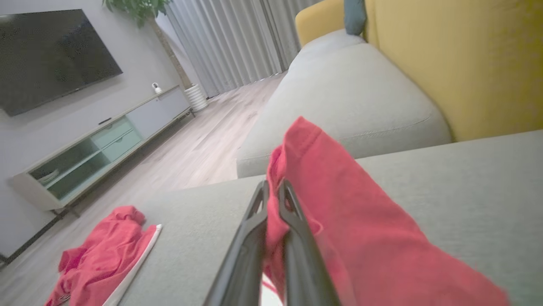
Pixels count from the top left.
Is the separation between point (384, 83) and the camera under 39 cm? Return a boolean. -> False
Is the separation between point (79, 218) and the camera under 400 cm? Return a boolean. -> True
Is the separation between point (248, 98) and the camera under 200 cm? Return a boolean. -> False
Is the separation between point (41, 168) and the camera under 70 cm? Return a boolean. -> False
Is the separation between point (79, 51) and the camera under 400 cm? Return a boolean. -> True
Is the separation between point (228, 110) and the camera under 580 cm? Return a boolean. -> True
